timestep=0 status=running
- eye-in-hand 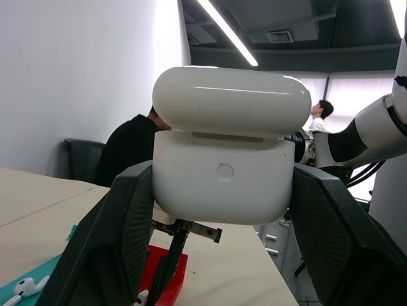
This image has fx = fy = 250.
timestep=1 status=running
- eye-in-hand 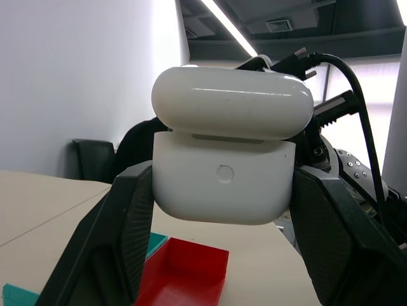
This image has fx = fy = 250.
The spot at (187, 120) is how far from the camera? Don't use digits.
seventy-seven millimetres

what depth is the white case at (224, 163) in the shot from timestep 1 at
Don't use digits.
eighty-four millimetres

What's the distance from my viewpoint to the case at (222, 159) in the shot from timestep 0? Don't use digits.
eighty-three millimetres

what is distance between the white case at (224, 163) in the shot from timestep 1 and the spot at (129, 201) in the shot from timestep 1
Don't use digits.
thirty-three millimetres

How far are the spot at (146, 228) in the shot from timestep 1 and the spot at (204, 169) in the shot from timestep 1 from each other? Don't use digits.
twenty-seven millimetres

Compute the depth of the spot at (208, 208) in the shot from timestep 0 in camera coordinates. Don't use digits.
eighty-five millimetres

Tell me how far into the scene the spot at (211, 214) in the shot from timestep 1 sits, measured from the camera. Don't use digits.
eighty-seven millimetres

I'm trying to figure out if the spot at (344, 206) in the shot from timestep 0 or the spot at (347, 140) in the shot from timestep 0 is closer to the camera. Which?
the spot at (344, 206) in the shot from timestep 0

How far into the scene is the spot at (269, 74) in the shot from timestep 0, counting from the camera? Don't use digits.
seventy-eight millimetres

